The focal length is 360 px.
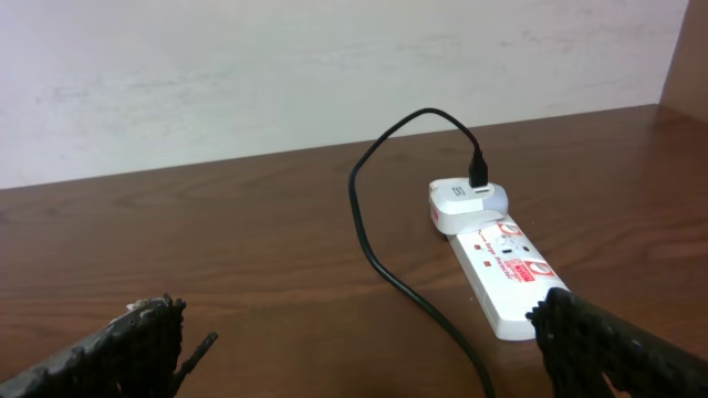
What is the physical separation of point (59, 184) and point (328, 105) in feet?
1.634

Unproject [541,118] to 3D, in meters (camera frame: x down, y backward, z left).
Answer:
(-0.136, -0.618, -0.330)

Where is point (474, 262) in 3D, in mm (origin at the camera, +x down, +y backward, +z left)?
(57, -312, -107)

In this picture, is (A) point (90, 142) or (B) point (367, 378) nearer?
(B) point (367, 378)

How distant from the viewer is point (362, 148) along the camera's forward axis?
59.6 cm

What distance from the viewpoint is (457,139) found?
57.8 cm

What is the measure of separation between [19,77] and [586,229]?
0.791 metres

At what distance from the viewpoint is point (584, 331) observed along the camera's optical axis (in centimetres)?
7.7

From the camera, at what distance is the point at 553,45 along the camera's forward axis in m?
0.565

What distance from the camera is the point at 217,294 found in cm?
34.7

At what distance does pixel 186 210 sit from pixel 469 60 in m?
0.485

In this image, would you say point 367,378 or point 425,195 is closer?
point 367,378

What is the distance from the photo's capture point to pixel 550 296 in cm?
9.1

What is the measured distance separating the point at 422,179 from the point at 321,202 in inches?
5.47

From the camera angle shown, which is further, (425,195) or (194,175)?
(194,175)

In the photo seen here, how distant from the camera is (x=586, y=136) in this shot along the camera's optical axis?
1.775ft

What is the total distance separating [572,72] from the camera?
589 millimetres

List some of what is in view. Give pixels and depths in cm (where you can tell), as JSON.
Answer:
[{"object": "cable", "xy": [367, 248]}, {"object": "white adapter", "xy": [465, 205], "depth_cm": 33.3}, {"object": "socket", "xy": [503, 265], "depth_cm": 30.2}]
